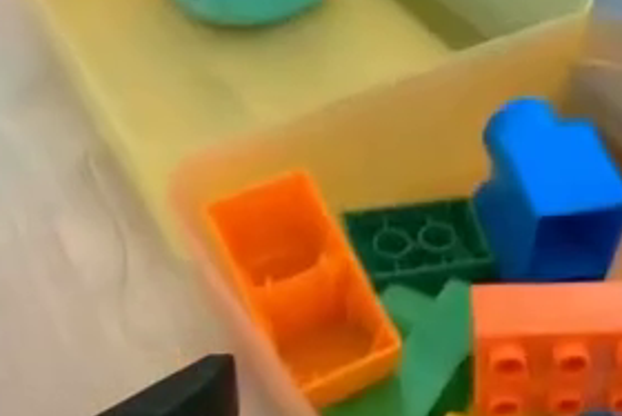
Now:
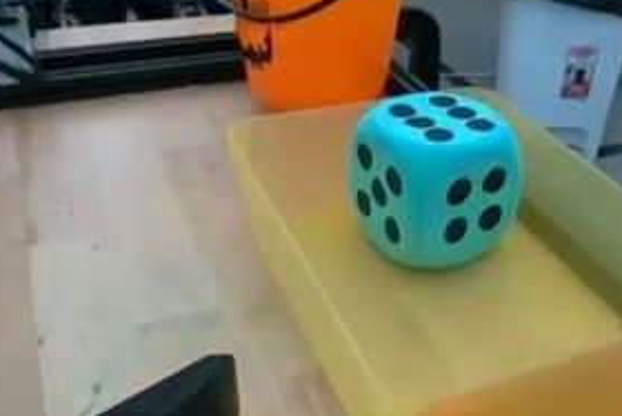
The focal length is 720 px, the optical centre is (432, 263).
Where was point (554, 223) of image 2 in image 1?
out of view
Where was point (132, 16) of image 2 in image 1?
out of view
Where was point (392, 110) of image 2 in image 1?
out of view
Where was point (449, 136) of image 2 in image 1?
out of view
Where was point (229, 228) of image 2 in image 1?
out of view
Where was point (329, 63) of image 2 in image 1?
out of view
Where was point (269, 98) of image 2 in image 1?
out of view
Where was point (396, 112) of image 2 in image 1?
out of view
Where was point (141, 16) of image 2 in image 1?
out of view
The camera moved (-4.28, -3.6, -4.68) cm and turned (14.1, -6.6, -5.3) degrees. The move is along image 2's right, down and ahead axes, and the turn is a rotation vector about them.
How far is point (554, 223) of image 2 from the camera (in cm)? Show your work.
Same point in image 1: out of view, so can't triangulate
Depth ≈ 45.6 cm
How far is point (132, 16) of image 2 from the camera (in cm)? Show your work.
Same point in image 1: out of view, so can't triangulate
Depth ≈ 202.1 cm
